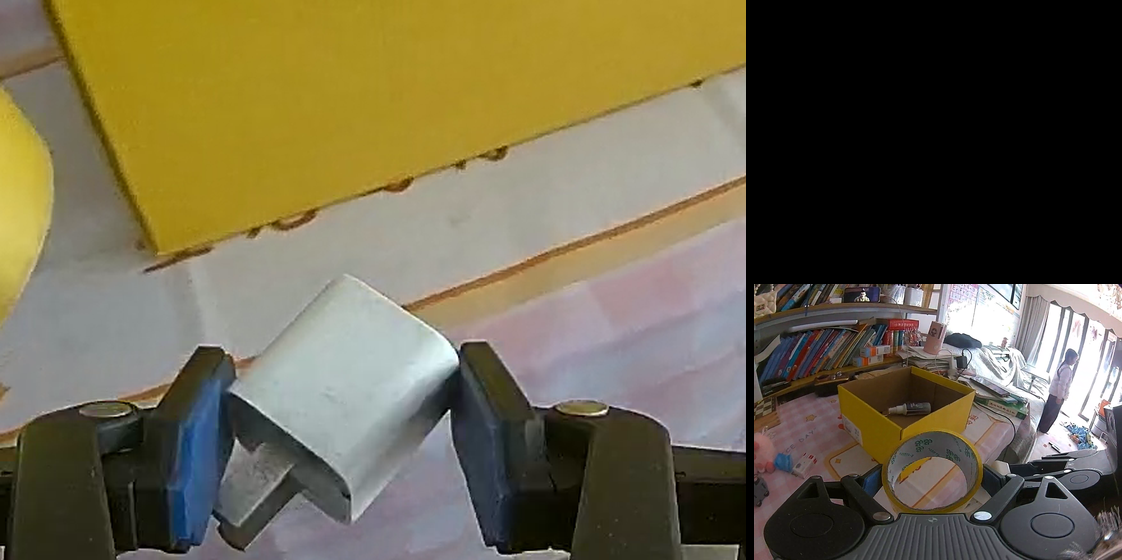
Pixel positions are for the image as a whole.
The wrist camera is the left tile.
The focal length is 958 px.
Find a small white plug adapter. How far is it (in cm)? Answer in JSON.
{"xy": [345, 393], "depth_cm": 12.5}
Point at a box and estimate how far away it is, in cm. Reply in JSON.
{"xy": [409, 21], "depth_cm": 28.2}
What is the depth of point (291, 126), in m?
0.296
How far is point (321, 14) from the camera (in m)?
0.273
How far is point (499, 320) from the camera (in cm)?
28.0
